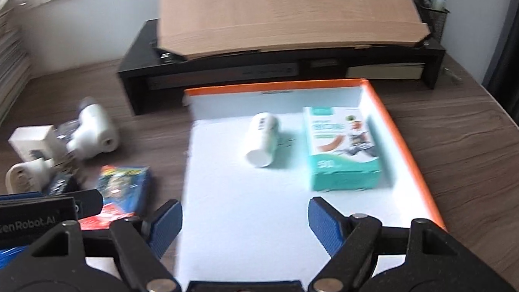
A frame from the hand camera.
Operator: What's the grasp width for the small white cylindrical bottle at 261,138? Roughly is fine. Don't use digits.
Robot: Three centimetres
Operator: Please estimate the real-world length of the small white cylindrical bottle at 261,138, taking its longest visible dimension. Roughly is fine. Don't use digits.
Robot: Six centimetres
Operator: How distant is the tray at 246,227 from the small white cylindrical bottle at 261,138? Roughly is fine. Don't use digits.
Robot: Nine centimetres
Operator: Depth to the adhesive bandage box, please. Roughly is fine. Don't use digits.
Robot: Twenty-seven centimetres
